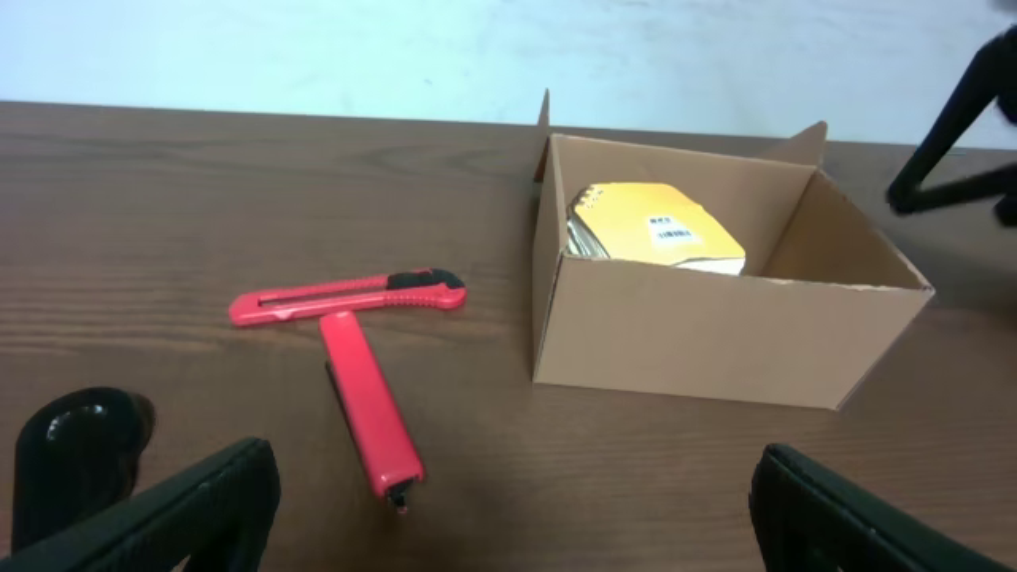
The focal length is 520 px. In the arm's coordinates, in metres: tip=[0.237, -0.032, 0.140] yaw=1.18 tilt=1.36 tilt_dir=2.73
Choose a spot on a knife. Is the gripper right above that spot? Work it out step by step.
Knife: at (342, 297)
Going straight down, the gripper lands: below the picture
Error right in the picture ≈ -0.097 m
Error up in the picture ≈ 0.206 m
Picture right, in the arm's axes = (cos(yaw), sin(yaw)) = (cos(1.18), sin(1.18)) = (0.381, 0.925)
Picture up, in the arm's axes = (-sin(yaw), cos(yaw)) = (-0.925, 0.381)
Move = error right * picture right + error up * picture up = -0.097 * (0.381, 0.925) + 0.206 * (-0.925, 0.381) = (-0.228, -0.011) m
New position = tip + move = (0.237, -0.032) + (-0.228, -0.011) = (0.009, -0.043) m
Distance to move = sqrt((-0.228)^2 + (-0.011)^2) = 0.228 m
Lined up (within 0.02 m)? 0.228 >= 0.02, so no
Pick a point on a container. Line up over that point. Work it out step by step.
Container: at (699, 336)
Going straight down, the gripper lands: below the picture
Error right in the picture ≈ 0.113 m
Error up in the picture ≈ 0.150 m
Picture right, in the arm's axes = (cos(yaw), sin(yaw)) = (cos(1.18), sin(1.18)) = (0.381, 0.925)
Picture up, in the arm's axes = (-sin(yaw), cos(yaw)) = (-0.925, 0.381)
Move = error right * picture right + error up * picture up = 0.113 * (0.381, 0.925) + 0.150 * (-0.925, 0.381) = (-0.096, 0.162) m
New position = tip + move = (0.237, -0.032) + (-0.096, 0.162) = (0.141, 0.130) m
Distance to move = sqrt((-0.096)^2 + 0.162^2) = 0.188 m
Lined up before the move (within 0.02 m)? 0.188 >= 0.02, so no
